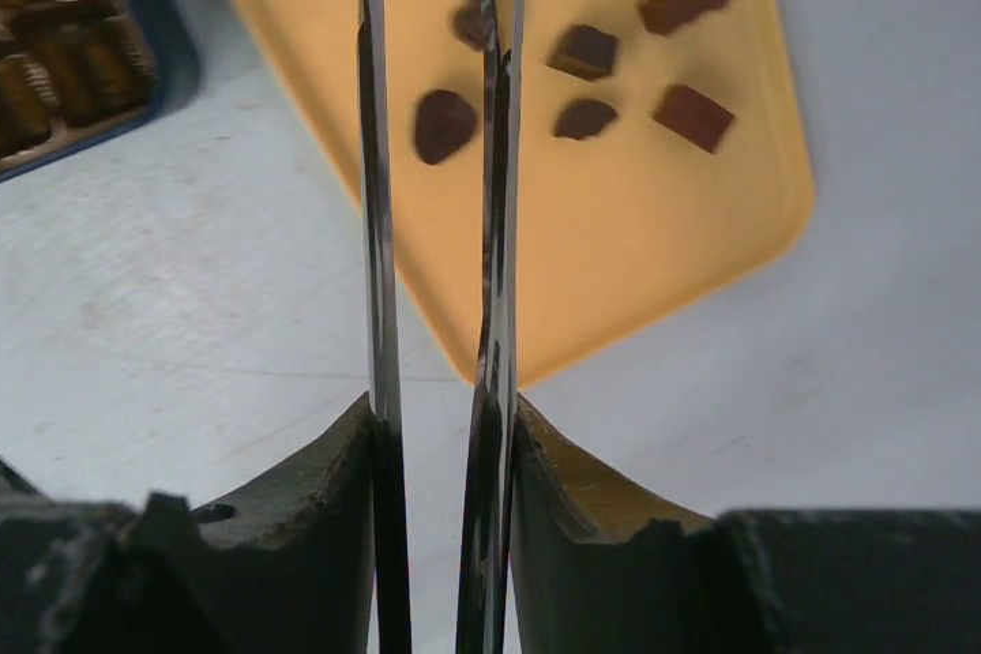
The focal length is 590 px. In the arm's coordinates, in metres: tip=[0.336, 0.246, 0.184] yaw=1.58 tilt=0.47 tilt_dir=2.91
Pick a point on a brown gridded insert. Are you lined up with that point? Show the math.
Brown gridded insert: at (2, 78)
Spot straight below the gripper: (402, 225)
Offset right in the image ~ -0.157 m
Offset up in the image ~ 0.075 m
Image right, in the arm's axes = (cos(yaw), sin(yaw)) = (cos(1.58), sin(1.58)) = (-0.009, 1.000)
Image up, in the arm's axes = (-sin(yaw), cos(yaw)) = (-1.000, -0.009)
Move = offset right * image right + offset up * image up = -0.157 * (-0.009, 1.000) + 0.075 * (-1.000, -0.009) = (-0.074, -0.158) m
New position = tip + move = (0.336, 0.246) + (-0.074, -0.158) = (0.262, 0.088) m
Distance to move = sqrt((-0.074)**2 + (-0.158)**2) = 0.174 m
Lined up (within 0.02 m)? 0.174 >= 0.02, so no
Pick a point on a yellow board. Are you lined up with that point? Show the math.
Yellow board: at (651, 217)
Spot straight below the gripper: (402, 225)
Offset right in the image ~ 0.139 m
Offset up in the image ~ -0.002 m
Image right, in the arm's axes = (cos(yaw), sin(yaw)) = (cos(1.58), sin(1.58)) = (-0.009, 1.000)
Image up, in the arm's axes = (-sin(yaw), cos(yaw)) = (-1.000, -0.009)
Move = offset right * image right + offset up * image up = 0.139 * (-0.009, 1.000) + (-0.002) * (-1.000, -0.009) = (0.001, 0.139) m
New position = tip + move = (0.336, 0.246) + (0.001, 0.139) = (0.337, 0.385) m
Distance to move = sqrt(0.001**2 + 0.139**2) = 0.139 m
Lined up (within 0.02 m)? 0.139 >= 0.02, so no
